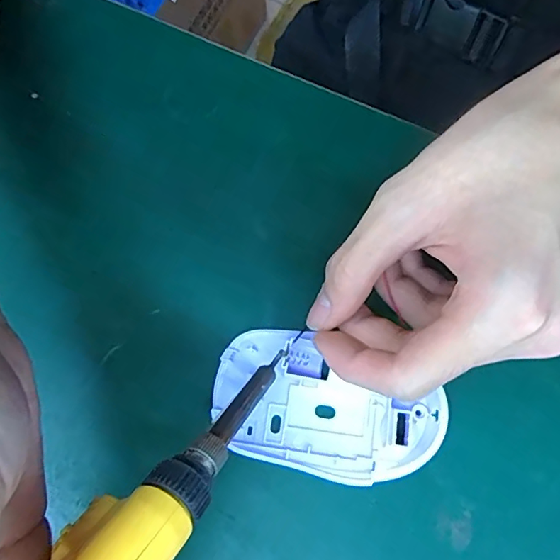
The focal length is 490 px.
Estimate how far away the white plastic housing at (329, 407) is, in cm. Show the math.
Edge pixels: (216, 376), (443, 442)
Actual size ≈ 10.0 cm
Size in pixels = √((443 - 216)² + (442 - 376)²) = 236 px
Distance from the camera = focal length × actual size / size in pixels = 490 × 10.0 / 236 = 20.8 cm
